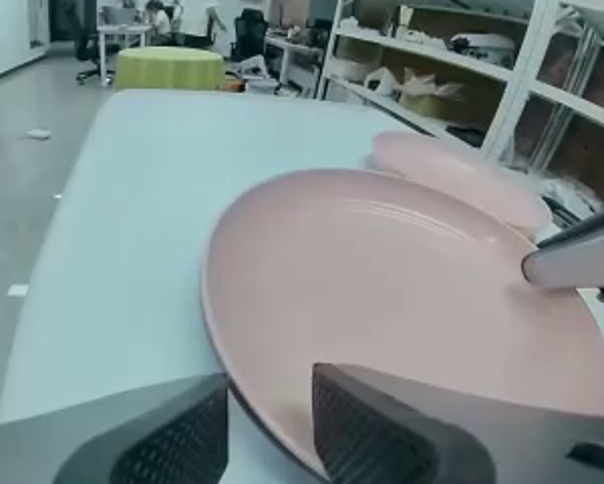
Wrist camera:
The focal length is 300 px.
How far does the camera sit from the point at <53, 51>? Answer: 180.4 inches
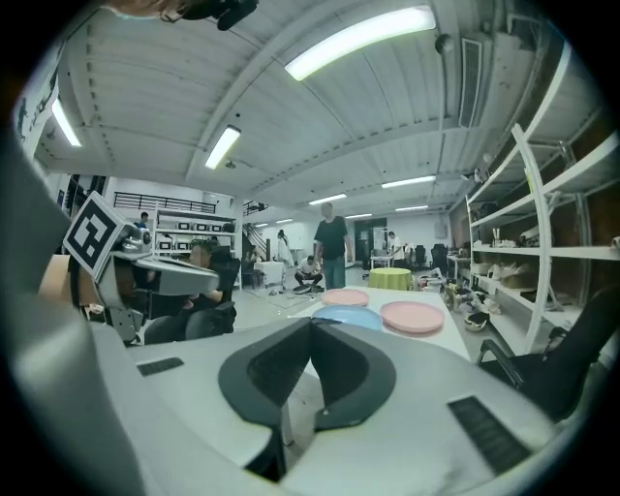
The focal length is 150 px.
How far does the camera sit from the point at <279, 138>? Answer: 84.3 inches
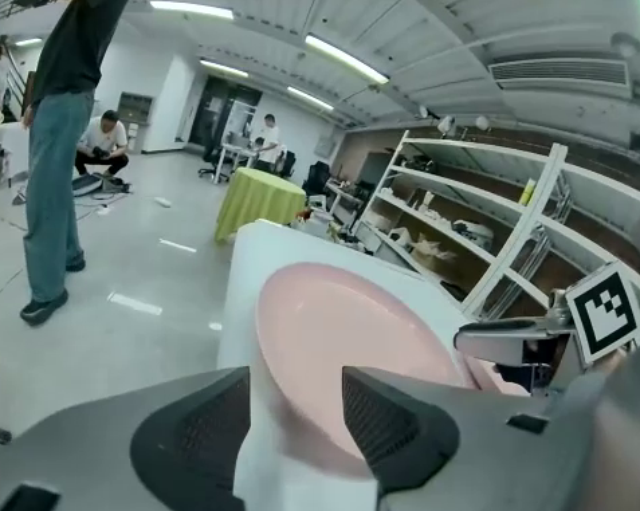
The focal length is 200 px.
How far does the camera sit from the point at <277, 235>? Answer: 16.5 inches
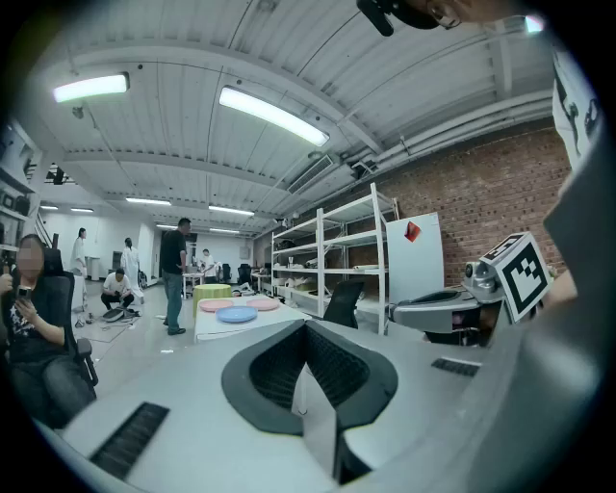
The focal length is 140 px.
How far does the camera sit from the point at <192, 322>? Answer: 84.8 inches
